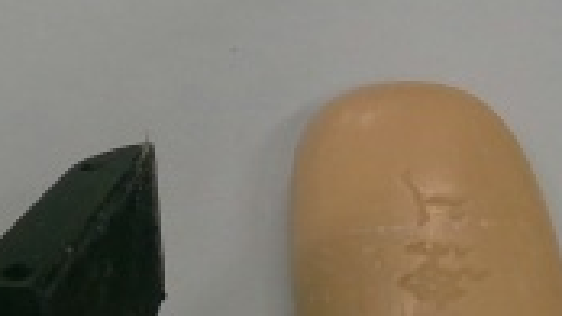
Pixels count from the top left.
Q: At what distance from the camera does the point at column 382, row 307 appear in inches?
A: 5.4in
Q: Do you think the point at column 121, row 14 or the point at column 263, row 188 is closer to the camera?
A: the point at column 263, row 188
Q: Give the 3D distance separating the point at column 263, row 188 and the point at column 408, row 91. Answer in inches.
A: 1.7in
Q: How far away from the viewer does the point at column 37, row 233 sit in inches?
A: 3.1in
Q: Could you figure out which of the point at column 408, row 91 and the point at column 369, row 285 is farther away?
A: the point at column 408, row 91
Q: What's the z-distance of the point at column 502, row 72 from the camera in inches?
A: 7.6in
